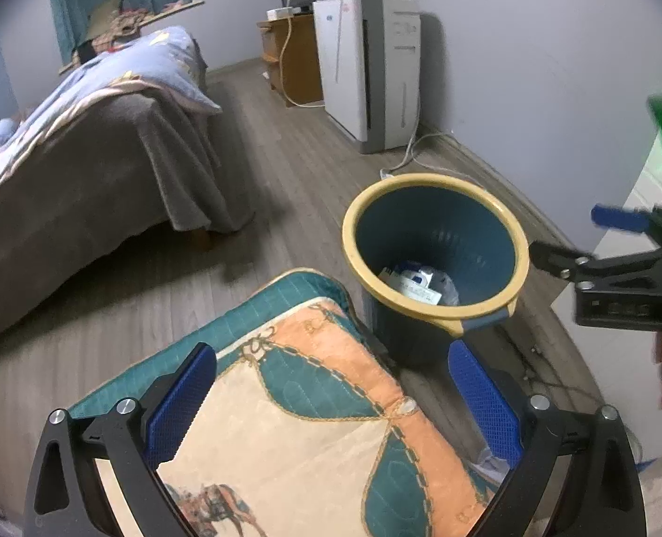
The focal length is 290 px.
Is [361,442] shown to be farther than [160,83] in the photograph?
No

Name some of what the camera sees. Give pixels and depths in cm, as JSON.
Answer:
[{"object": "white air purifier", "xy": [371, 70], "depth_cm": 73.7}]

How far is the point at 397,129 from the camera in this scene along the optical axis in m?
0.935

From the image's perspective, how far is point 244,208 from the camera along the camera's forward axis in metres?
0.842

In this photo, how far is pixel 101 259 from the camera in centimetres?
77.4

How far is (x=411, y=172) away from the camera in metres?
0.896

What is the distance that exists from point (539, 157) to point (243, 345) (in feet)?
2.588

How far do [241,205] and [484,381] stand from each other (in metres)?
0.873

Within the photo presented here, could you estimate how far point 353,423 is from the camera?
254mm

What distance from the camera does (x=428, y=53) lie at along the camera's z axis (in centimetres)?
75.2

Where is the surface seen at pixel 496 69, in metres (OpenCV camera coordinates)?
(0.449, -0.539, 0.550)

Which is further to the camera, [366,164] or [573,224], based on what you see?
[366,164]

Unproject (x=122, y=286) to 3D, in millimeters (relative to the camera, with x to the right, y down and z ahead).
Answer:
(-619, 55, 696)

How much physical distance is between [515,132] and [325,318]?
72.4 centimetres

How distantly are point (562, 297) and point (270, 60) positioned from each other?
64.45 inches

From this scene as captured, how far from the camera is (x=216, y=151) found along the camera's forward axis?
43.82 inches

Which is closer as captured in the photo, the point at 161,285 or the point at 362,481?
the point at 362,481

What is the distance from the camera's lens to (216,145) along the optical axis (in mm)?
1151
